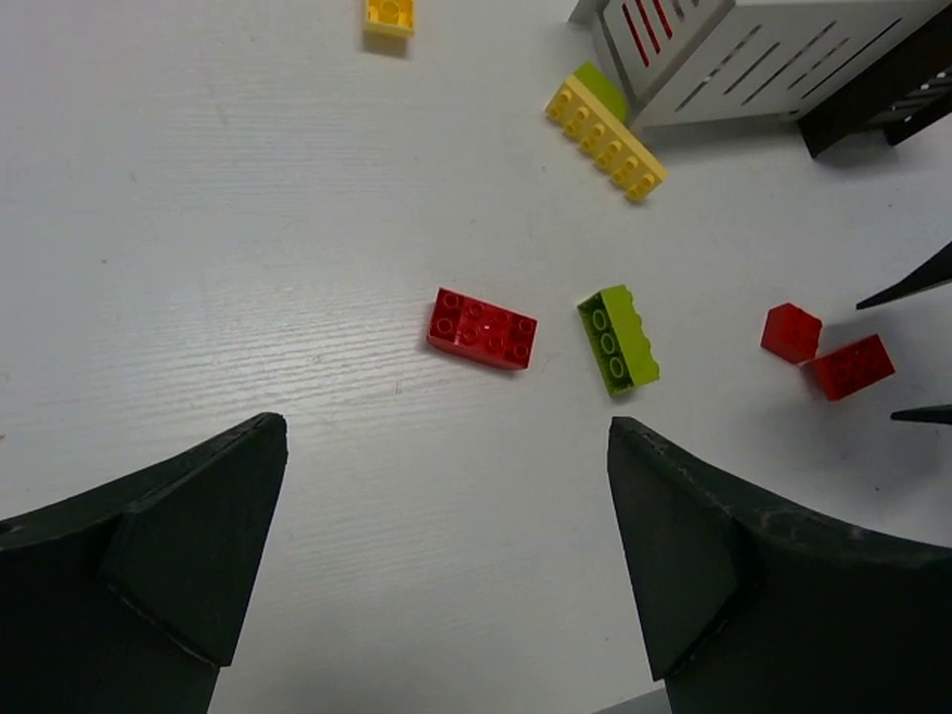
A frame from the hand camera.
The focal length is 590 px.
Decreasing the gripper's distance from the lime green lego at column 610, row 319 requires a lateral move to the right.
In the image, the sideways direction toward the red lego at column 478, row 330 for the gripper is right.
